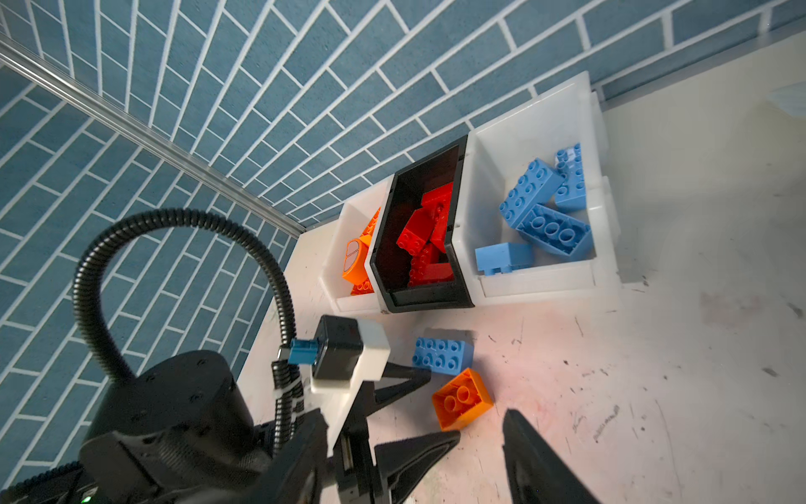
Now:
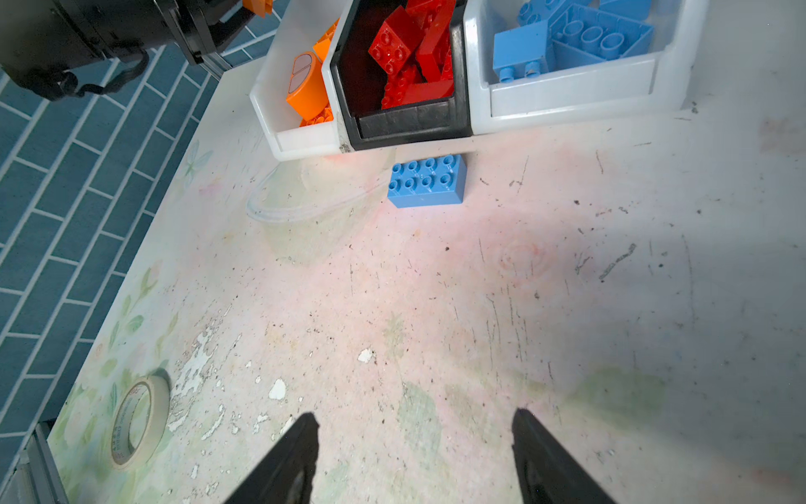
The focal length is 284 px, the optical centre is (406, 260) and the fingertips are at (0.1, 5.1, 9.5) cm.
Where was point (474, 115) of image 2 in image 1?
[472, 296]
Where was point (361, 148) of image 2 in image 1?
[396, 311]
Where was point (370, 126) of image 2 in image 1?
[401, 298]
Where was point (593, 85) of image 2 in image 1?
[552, 279]
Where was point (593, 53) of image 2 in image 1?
[554, 244]
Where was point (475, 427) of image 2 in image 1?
out of view
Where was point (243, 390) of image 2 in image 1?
out of view
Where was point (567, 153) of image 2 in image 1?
[553, 316]
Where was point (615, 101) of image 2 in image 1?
[571, 290]
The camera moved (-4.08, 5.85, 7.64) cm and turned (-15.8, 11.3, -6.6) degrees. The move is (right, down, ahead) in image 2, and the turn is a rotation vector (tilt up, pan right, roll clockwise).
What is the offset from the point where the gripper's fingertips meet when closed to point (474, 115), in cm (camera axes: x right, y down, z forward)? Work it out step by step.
Match in image 1: (472, 296)
Lens distortion: small, but non-square pixels can throw off triangulation
Depth by eye ≈ 21.1 cm
Right of the camera ≈ 5.1 cm
Down from the camera ≈ -10.1 cm
From the fingertips = (right, down, depth) − fingertips = (5.1, -10.1, 21.1) − (0.1, 5.1, 9.5) = (5.0, -15.2, 11.6) cm
Would closing now pinch that exact spot? no
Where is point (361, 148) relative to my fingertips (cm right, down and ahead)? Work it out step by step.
Match in image 1: (396, 311)
Lens distortion: small, but non-square pixels can throw off triangulation
Depth by eye ≈ 27.6 cm
Right of the camera ≈ -4.4 cm
Down from the camera ≈ -10.3 cm
From the fingertips = (right, down, depth) − fingertips = (-4.4, -10.3, 27.6) − (0.1, 5.1, 9.5) = (-4.5, -15.4, 18.1) cm
Would closing now pinch that exact spot? no
